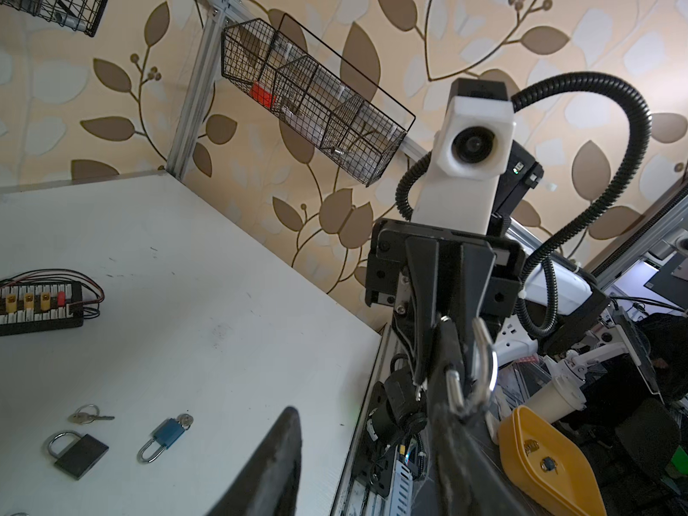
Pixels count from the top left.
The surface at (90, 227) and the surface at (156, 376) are 12.4 inches apart.
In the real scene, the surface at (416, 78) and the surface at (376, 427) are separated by 26.4 inches, point to point.
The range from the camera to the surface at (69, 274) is 18.1 inches.
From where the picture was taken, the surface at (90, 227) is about 22.3 inches away.
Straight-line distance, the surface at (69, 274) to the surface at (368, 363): 21.6 inches.
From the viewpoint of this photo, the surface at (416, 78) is 24.3 inches away.
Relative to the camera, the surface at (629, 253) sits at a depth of 22.1 inches.
